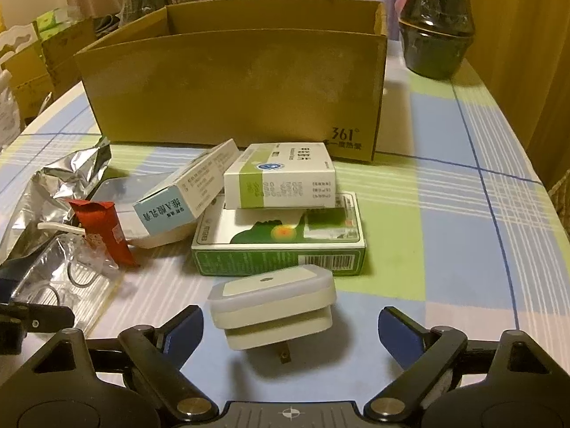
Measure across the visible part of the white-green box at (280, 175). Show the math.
True size ≈ 7.0 cm
Endpoints: (224, 176), (335, 175)
Size in the image = √((335 - 224)² + (176 - 175)²) = 111 px
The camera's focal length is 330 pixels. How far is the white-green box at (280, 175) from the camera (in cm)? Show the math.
Depth = focal length · true size / size in the image = 330 · 7.0 / 111 = 20.8 cm
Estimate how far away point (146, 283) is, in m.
0.228
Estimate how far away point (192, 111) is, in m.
0.309
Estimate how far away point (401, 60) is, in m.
0.521
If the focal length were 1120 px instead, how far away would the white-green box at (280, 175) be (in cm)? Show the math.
Depth = focal length · true size / size in the image = 1120 · 7.0 / 111 = 70.6 cm
